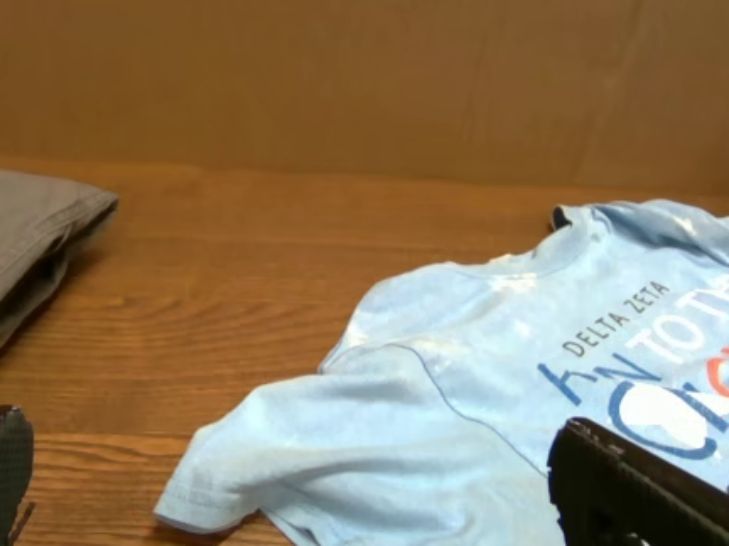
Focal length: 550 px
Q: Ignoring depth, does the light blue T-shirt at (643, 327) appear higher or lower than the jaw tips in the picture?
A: higher
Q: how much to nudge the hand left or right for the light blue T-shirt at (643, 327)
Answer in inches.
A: right: 9.7 inches
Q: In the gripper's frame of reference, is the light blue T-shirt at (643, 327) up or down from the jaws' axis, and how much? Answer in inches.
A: down: 5.9 inches
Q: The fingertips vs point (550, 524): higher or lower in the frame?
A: higher
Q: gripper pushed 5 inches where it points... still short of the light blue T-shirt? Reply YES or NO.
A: YES
